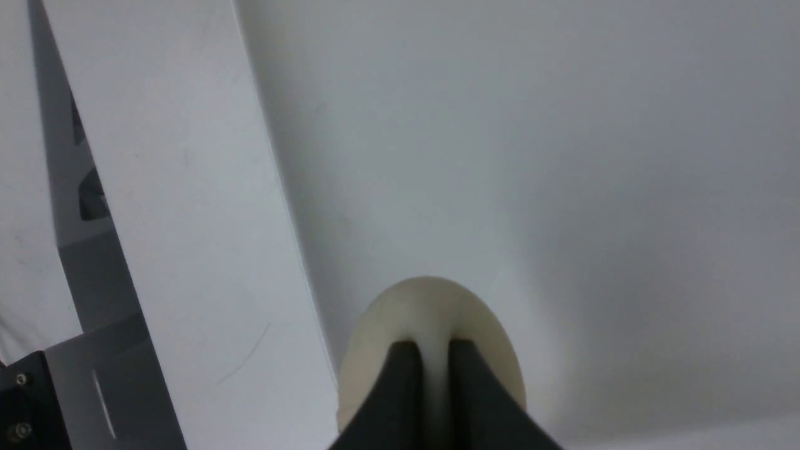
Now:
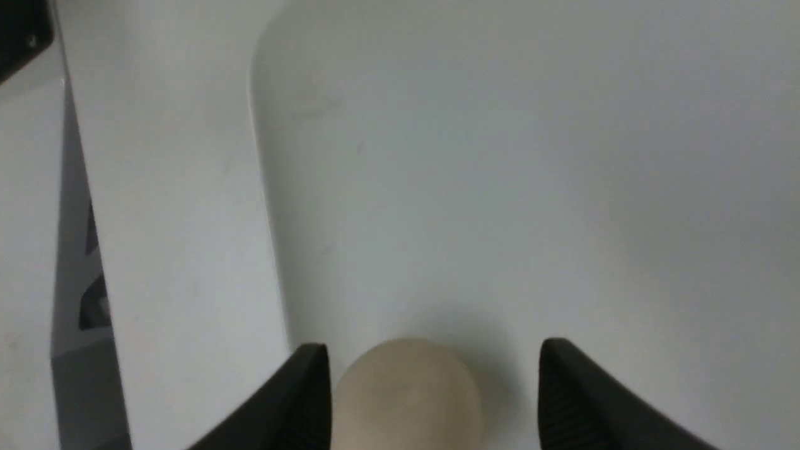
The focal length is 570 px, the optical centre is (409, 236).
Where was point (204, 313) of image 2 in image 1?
[202, 193]
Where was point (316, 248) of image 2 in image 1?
[310, 115]
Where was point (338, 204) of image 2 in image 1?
[330, 66]
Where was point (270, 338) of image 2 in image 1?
[271, 213]
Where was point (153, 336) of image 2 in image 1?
[153, 220]
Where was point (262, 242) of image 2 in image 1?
[253, 115]
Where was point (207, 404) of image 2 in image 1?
[214, 282]
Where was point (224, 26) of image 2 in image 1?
out of view
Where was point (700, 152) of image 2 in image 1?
out of view
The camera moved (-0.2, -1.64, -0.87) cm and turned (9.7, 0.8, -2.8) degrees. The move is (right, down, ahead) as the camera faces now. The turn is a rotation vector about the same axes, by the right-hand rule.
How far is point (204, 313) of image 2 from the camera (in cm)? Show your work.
Same point in image 1: (202, 193)
Lens distortion: small
Without the rotation = (202, 193) rotated by (-9.7, -0.8, 2.8) degrees = (193, 279)
Parallax in y = 279 - 313 = -34 px
Pixels from centre = 279 - 236 = 43 px
Depth = (focal length × move down - pixels from centre × move ahead) / parallax = (570 × (-1.64) - 43 × (-0.87)) / (-34) = (-934.8 - (-37.41)) / (-34) = -897.39 / (-34) = 26.4 cm
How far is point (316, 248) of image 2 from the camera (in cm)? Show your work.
Same point in image 1: (310, 115)
Lens distortion: small
Without the rotation = (310, 115) rotated by (-9.7, -0.8, 2.8) degrees = (308, 208)
Parallax in y = 208 - 248 = -40 px
Pixels from centre = 208 - 236 = -28 px
Depth = (focal length × move down - pixels from centre × move ahead) / parallax = (570 × (-1.64) - (-28) × (-0.87)) / (-40) = (-934.8 - 24.36) / (-40) = -959.16 / (-40) = 24.0 cm
